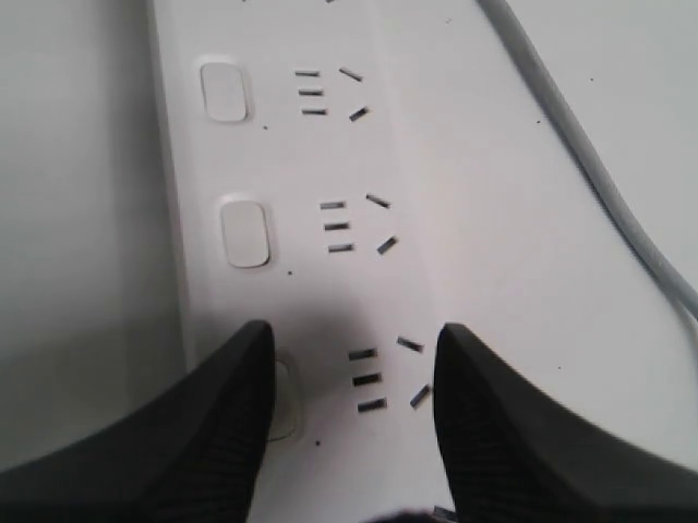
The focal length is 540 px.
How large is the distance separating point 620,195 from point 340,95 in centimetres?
13.6

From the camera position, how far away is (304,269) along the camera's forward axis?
0.143 meters

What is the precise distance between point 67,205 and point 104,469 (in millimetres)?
113

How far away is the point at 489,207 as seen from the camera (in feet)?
0.681

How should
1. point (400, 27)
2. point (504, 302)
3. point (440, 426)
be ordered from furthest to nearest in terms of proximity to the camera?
point (400, 27) → point (504, 302) → point (440, 426)

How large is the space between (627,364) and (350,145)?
14.0 centimetres

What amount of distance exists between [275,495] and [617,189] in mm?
186

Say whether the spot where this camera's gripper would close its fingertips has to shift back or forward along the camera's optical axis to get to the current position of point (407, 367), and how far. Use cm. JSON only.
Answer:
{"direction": "forward", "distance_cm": 2.6}

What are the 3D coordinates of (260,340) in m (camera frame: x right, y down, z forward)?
(-0.017, 0.020, 0.105)

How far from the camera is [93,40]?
6.73 inches

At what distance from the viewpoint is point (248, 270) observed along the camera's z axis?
0.453ft

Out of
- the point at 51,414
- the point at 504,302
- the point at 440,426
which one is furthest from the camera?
the point at 504,302

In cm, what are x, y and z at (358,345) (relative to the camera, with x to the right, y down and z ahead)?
(0.3, 2.8, 14.2)

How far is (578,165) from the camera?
23.2 centimetres

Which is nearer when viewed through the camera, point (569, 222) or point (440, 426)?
point (440, 426)

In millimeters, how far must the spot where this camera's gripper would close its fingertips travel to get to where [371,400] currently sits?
21

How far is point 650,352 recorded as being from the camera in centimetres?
21.4

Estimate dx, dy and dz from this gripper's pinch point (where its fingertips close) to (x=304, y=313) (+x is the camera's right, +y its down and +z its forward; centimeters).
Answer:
(-1.3, -1.4, 2.0)

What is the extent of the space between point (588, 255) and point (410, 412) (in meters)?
0.117

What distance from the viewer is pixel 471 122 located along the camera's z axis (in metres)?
0.217

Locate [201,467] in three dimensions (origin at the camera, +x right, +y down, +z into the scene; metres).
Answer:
(-0.018, 0.028, 0.067)

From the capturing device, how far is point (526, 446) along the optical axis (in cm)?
6.9

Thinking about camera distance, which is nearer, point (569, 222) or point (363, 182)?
point (363, 182)

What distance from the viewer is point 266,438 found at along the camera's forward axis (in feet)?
0.377

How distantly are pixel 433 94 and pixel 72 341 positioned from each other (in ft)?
0.505

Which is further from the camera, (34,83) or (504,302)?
(504,302)

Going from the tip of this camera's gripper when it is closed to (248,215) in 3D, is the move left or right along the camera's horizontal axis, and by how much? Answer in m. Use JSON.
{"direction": "left", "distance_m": 0.028}
